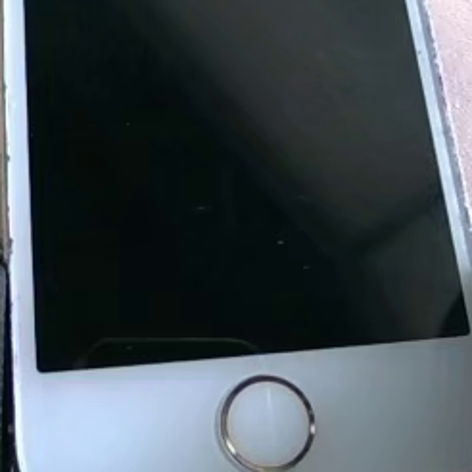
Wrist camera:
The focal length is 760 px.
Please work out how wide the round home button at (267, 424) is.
About 1.0 cm across.
